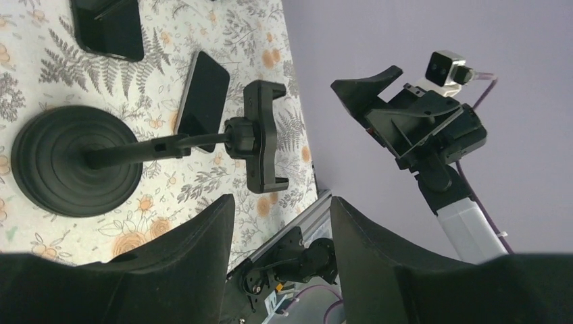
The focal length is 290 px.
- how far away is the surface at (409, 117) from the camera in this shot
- 35.9 cm.
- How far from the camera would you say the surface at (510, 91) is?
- 58.8 cm.
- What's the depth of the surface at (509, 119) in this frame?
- 60.0 cm.
